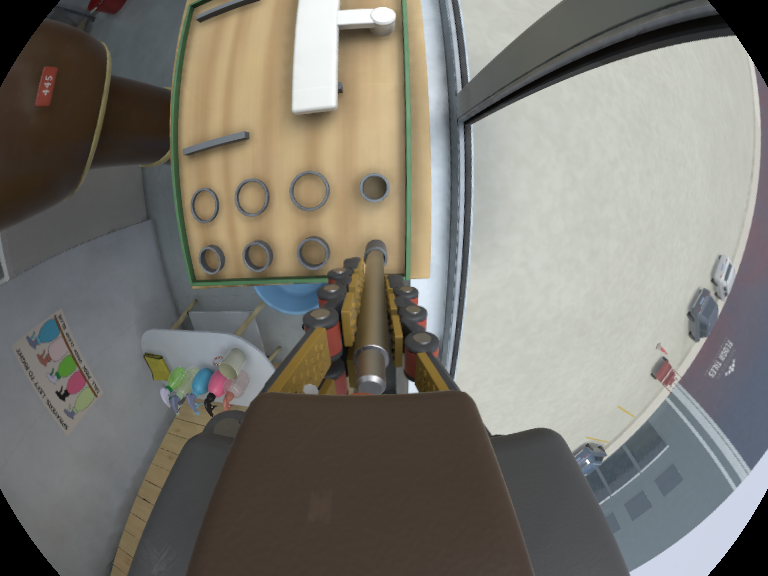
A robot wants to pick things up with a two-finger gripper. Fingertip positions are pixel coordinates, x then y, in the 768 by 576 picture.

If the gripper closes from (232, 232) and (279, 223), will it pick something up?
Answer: No

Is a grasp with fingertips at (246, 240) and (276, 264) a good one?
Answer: Yes

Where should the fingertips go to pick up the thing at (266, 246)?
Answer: [[240, 262], [280, 247]]

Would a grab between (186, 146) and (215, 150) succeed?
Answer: No

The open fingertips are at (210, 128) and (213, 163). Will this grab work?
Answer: Yes

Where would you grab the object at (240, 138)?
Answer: [[215, 131], [216, 156]]

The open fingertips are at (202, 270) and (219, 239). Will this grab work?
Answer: Yes

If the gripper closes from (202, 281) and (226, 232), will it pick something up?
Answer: No

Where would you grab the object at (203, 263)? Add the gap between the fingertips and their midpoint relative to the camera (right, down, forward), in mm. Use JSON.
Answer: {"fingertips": [[197, 268], [235, 264]], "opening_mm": 63, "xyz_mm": [-211, -27, 279]}

